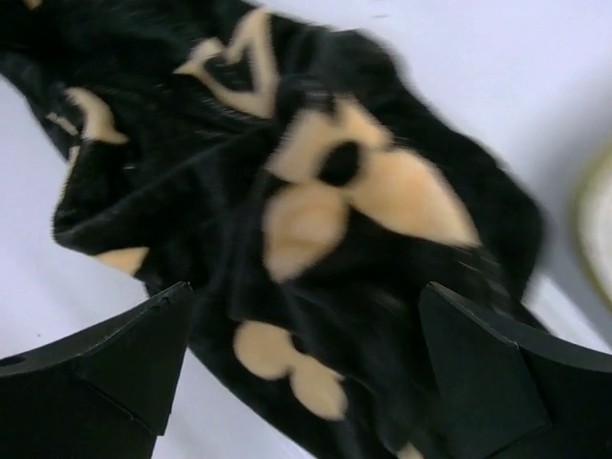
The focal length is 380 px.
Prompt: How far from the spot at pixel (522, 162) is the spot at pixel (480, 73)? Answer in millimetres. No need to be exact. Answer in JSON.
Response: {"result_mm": 69}

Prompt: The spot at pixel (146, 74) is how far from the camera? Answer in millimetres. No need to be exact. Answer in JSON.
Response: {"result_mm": 283}

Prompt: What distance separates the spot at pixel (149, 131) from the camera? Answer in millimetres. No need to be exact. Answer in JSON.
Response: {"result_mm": 266}

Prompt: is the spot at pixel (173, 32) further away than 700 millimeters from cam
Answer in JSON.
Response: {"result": false}

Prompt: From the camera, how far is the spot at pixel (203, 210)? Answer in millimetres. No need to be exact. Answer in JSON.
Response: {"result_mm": 248}

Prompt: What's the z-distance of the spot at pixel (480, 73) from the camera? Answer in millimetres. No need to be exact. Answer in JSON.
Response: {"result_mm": 263}

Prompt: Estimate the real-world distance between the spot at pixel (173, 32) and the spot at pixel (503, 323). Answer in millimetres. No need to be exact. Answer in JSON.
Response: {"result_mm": 294}

